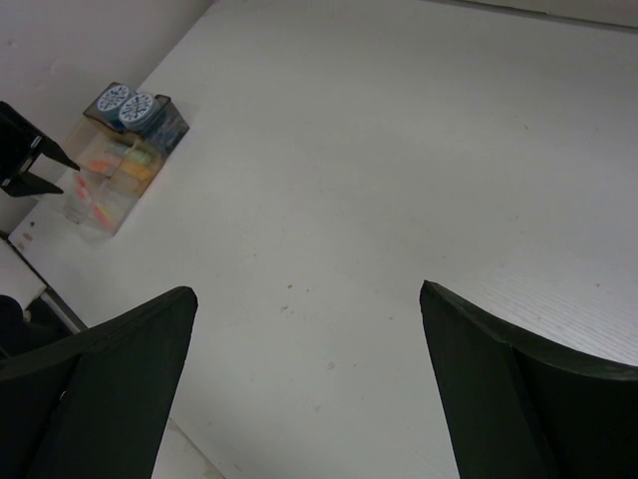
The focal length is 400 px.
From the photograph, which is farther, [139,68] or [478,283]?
[139,68]

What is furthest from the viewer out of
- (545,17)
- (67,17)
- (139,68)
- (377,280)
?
(139,68)

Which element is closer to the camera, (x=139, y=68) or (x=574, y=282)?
(x=574, y=282)

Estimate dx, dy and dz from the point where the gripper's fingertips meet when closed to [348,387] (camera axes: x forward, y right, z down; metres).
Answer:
(0.258, 0.034, 0.131)

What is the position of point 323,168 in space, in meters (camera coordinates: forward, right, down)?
(0.532, 0.003, -0.100)

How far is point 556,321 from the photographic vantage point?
1.214 feet

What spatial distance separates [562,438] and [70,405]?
0.299ft

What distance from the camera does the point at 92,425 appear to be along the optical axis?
88 millimetres

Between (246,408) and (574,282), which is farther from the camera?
(246,408)

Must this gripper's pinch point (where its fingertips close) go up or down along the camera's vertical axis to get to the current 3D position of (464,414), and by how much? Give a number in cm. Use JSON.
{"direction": "down", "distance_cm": 2.6}

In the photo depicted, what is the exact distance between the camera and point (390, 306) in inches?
16.82

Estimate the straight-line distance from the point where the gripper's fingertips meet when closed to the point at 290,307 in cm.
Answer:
32.2

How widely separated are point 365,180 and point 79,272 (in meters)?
0.460

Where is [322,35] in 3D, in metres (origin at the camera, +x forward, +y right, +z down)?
(0.646, 0.003, -0.341)

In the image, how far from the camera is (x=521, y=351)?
78 mm

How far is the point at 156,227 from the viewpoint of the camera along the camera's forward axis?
0.590 metres

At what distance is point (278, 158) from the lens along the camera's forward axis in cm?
56.6

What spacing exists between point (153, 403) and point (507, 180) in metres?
0.435

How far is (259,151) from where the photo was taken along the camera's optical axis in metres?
0.584

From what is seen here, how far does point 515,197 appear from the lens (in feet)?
1.417

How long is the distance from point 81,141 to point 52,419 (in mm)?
721

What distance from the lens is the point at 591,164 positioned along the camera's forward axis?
42.0 cm

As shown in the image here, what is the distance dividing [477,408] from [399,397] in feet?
1.047

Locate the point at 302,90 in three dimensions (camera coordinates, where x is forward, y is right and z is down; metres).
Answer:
(0.608, -0.028, -0.235)

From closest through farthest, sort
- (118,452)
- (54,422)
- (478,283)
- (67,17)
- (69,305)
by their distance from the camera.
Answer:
(54,422), (118,452), (478,283), (69,305), (67,17)

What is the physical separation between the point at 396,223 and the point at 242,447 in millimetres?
300

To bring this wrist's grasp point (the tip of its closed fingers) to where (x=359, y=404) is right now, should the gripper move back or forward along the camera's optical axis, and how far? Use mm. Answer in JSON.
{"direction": "forward", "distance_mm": 247}
